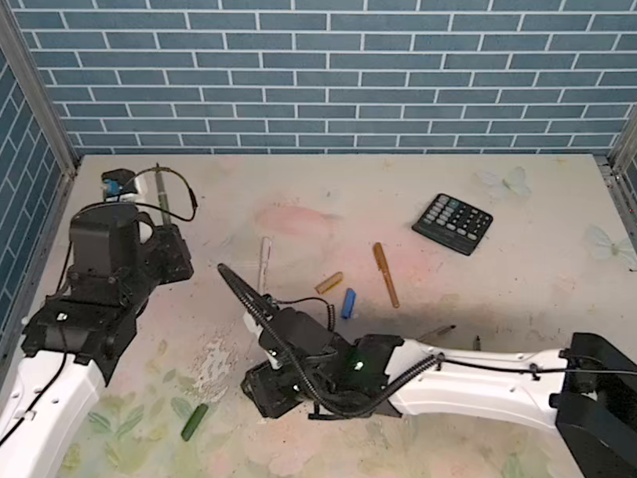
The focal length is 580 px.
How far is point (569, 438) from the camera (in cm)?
46.0
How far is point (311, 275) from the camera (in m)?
1.061
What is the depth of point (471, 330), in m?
0.994
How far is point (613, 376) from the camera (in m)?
0.488
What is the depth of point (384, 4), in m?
0.992
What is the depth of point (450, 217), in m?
1.116
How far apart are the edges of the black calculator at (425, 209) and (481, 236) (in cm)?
11.6
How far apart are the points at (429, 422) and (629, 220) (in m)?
0.637
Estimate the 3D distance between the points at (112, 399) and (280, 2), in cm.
70.8
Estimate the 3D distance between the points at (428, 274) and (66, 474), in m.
0.666
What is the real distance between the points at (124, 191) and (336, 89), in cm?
58.2
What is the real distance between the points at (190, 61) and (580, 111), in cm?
78.9
